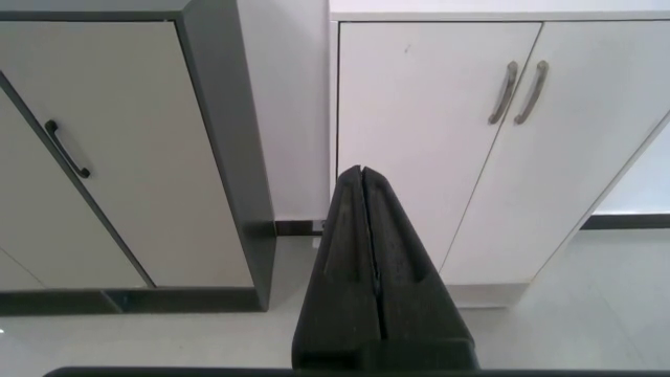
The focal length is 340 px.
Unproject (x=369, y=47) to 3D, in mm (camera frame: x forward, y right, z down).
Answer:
(409, 41, -176)

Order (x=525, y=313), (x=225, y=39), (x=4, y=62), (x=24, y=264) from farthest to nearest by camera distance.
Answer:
1. (x=525, y=313)
2. (x=24, y=264)
3. (x=225, y=39)
4. (x=4, y=62)

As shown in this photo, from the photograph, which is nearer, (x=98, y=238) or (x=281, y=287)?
(x=98, y=238)

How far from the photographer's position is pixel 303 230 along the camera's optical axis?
106.1 centimetres

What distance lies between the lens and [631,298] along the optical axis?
934 mm

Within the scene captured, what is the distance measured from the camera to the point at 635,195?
1010 millimetres

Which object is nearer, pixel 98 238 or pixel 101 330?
pixel 98 238

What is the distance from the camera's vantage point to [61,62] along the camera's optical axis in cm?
41.2

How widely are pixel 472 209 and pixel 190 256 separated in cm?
56.9

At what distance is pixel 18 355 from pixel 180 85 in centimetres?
87.3

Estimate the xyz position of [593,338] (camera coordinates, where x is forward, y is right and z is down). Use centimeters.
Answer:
(85.9, 65.7, 36.8)

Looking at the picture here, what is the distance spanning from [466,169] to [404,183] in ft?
0.333

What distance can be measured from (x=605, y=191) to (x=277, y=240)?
81.0 cm

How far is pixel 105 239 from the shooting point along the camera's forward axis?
65.6 cm

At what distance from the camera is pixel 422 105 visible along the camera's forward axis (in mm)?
468

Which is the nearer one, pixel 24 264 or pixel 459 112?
pixel 459 112

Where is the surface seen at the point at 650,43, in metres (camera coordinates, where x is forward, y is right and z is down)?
(0.416, 0.389, -0.186)

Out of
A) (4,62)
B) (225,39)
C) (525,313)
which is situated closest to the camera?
(4,62)

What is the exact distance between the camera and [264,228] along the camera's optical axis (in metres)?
0.872

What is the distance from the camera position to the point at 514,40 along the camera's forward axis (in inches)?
16.18

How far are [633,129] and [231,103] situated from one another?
63.3 cm

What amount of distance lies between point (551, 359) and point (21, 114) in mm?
1147

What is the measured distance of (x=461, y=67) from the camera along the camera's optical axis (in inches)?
17.00
